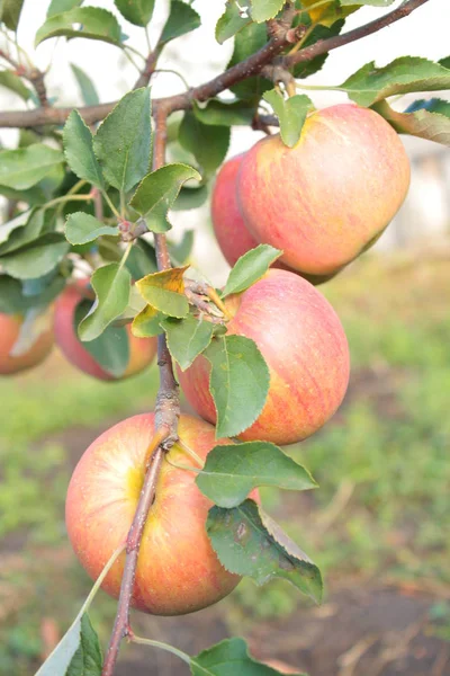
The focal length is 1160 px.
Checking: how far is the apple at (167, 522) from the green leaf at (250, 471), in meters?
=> 0.049 meters
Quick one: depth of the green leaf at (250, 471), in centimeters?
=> 45.4 centimeters
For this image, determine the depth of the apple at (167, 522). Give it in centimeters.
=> 47.9 centimeters
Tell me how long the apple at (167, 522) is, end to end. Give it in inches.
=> 3.3 inches
